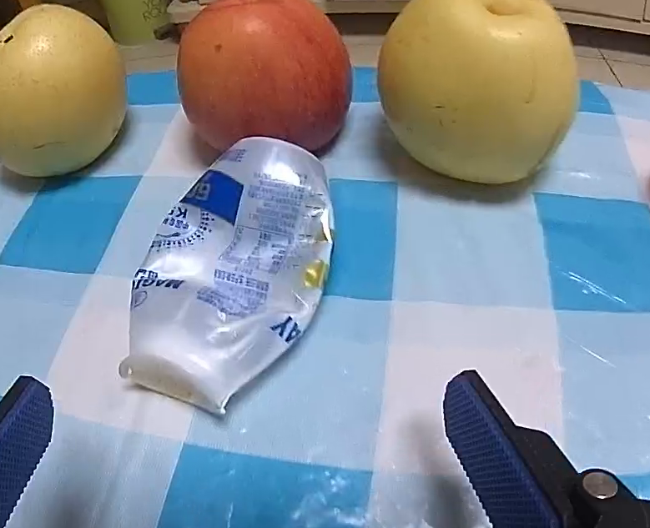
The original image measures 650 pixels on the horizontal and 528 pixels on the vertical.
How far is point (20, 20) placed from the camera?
0.613 feet

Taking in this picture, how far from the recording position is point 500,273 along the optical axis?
17.3 centimetres

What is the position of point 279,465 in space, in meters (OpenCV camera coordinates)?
(-0.011, 0.057, 0.137)

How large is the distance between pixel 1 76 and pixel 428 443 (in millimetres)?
216

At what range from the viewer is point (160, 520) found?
4.95 inches

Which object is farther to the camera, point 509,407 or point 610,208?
point 610,208

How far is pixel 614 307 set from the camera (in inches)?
6.29

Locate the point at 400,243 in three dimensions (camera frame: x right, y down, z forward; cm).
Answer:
(2.7, -0.7, 18.4)

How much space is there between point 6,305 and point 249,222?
0.349 feet

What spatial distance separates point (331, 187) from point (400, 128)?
0.122 feet

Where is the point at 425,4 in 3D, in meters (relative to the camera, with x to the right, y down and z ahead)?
(0.038, -0.091, 0.164)

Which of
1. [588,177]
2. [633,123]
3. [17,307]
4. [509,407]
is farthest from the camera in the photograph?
[633,123]

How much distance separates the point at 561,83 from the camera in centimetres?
15.7

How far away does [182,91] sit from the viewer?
0.631 feet

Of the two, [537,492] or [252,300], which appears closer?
[537,492]

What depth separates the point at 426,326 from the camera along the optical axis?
0.162 m

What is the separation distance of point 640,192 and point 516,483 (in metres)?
0.166

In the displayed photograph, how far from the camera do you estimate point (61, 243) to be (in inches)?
7.69

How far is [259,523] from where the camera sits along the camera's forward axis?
0.126 m

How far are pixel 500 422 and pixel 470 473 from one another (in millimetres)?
17

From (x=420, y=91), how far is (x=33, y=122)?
15.7cm

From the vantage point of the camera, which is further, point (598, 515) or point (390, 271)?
point (390, 271)

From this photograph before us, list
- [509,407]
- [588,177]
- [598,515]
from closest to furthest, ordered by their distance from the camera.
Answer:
1. [598,515]
2. [509,407]
3. [588,177]
